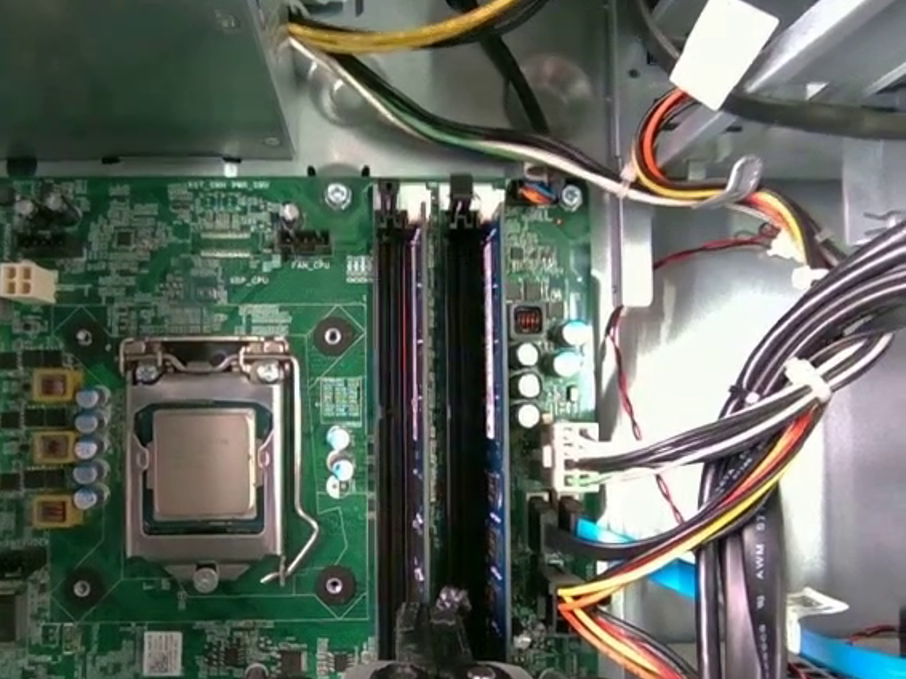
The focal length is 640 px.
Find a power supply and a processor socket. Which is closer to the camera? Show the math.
Power supply: at (74, 60), depth ≈ 14.4 cm
Processor socket: at (202, 463), depth ≈ 18.6 cm
Depths: 14.4 < 18.6
Closer: power supply
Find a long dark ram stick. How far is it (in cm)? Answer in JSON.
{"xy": [474, 386], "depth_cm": 18.6}
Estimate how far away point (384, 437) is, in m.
0.192
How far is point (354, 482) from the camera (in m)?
0.192
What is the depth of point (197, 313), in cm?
19.3
